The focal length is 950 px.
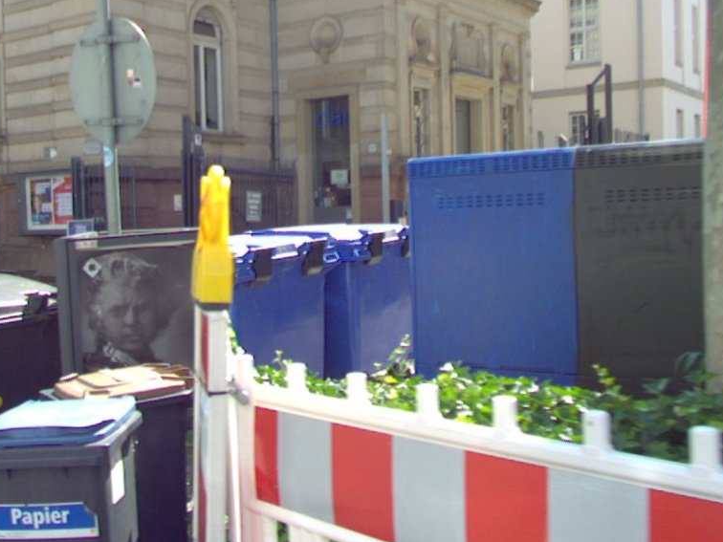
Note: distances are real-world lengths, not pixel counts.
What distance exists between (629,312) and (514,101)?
70.4ft

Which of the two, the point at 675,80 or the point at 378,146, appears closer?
the point at 378,146

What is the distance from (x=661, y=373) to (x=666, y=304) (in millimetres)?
350

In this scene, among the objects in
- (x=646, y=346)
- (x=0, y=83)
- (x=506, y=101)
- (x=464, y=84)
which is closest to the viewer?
(x=646, y=346)

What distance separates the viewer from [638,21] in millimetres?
39587

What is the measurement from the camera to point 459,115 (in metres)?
23.9

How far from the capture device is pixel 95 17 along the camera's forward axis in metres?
4.36

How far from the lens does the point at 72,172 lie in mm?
15671

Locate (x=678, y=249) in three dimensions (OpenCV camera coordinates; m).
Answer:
(1.58, -0.12, 5.17)

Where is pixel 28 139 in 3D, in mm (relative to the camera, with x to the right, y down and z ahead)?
(-6419, -2469, 17597)

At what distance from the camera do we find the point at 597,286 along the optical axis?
17.7ft

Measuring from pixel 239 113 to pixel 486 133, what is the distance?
7.05 m

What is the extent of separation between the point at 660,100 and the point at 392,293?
114 feet

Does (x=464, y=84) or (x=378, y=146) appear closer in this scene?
(x=378, y=146)

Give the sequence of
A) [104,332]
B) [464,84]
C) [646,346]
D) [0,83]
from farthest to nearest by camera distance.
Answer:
1. [464,84]
2. [0,83]
3. [646,346]
4. [104,332]

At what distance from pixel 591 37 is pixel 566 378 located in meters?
37.8

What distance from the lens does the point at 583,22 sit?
4091 centimetres

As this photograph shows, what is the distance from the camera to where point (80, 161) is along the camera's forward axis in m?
16.4

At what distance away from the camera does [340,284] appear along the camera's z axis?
682cm

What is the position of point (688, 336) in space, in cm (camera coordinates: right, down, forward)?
(163, 31, 519)

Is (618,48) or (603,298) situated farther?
(618,48)

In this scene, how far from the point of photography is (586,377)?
5467 millimetres

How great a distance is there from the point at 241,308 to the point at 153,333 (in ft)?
1.85
